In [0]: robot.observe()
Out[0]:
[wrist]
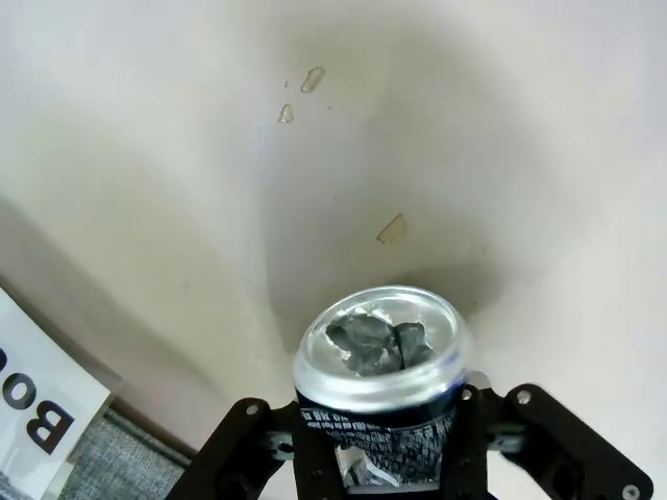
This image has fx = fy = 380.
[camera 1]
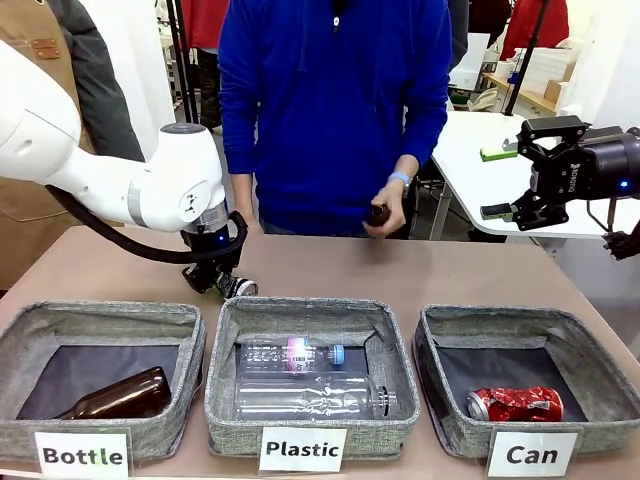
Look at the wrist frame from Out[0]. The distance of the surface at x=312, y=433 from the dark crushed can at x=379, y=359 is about 28 mm.
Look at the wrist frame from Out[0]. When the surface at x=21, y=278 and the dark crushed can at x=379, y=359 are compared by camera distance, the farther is the surface at x=21, y=278.
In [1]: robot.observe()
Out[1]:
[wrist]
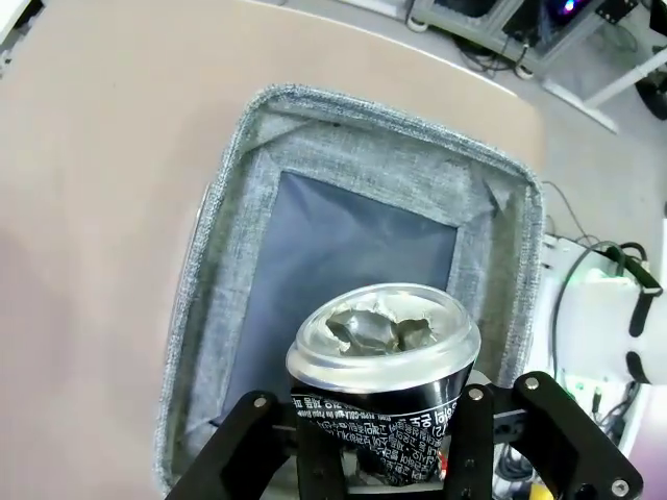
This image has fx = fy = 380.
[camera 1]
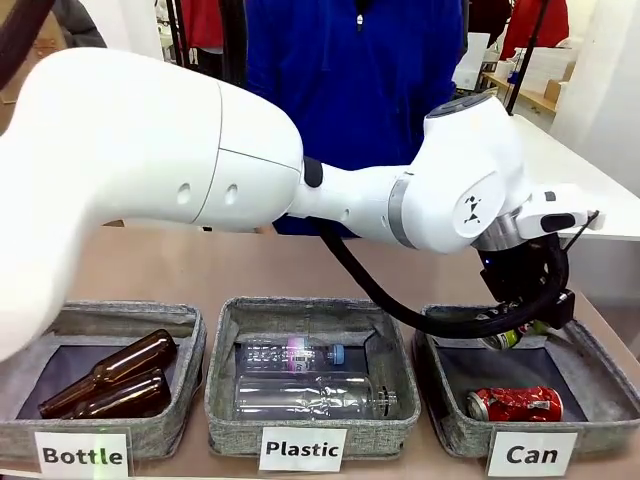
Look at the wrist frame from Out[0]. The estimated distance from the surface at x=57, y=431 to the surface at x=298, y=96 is 172 mm.
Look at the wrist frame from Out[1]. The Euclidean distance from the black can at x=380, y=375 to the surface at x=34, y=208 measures 341 mm.
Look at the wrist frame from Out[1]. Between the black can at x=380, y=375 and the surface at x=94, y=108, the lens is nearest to the black can at x=380, y=375.
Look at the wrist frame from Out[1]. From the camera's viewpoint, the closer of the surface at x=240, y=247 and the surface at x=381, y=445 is the surface at x=381, y=445.
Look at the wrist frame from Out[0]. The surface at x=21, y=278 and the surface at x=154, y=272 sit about 85 mm from each other.
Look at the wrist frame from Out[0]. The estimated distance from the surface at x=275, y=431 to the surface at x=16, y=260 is 150 mm.
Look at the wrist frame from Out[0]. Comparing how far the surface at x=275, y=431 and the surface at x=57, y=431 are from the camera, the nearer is the surface at x=275, y=431.
